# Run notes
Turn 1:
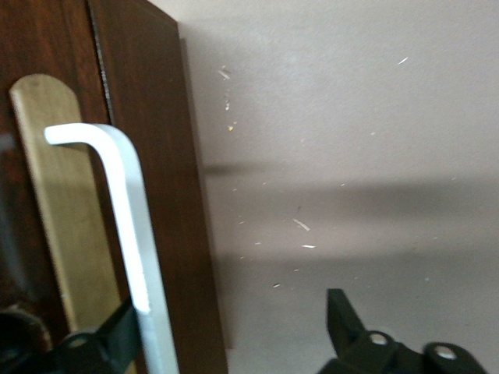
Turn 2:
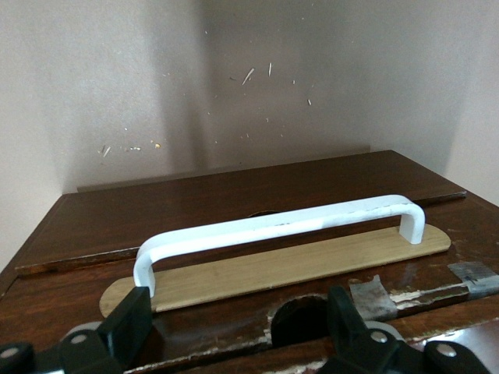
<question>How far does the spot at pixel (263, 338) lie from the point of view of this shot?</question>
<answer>It's roughly 13.3cm from the lens.</answer>
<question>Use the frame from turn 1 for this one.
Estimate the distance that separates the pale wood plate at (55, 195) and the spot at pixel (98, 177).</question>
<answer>They're about 2.5cm apart.</answer>
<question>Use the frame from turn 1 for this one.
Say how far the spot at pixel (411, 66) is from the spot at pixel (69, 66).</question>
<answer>21.9cm</answer>
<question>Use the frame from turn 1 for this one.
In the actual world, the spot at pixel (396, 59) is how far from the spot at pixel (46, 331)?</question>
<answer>Best guess: 26.1cm.</answer>
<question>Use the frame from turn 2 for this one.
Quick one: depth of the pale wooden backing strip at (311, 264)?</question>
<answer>16.5cm, roughly.</answer>
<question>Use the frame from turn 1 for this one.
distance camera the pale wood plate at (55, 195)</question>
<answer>Looks like 11.6cm.</answer>
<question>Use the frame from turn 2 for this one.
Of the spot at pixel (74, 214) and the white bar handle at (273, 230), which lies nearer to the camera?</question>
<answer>The white bar handle at (273, 230) sits closer.</answer>
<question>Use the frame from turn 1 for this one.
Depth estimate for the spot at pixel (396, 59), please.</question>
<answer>Roughly 22.1cm.</answer>
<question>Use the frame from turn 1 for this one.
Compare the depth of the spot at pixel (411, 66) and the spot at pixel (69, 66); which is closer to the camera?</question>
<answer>Closer: the spot at pixel (69, 66)</answer>
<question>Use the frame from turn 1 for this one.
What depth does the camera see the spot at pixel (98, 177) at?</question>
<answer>I'd estimate 14.0cm.</answer>
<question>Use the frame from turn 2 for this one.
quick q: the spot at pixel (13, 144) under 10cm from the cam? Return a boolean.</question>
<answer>false</answer>
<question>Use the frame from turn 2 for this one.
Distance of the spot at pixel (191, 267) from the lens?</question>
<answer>I'd say 17.0cm.</answer>
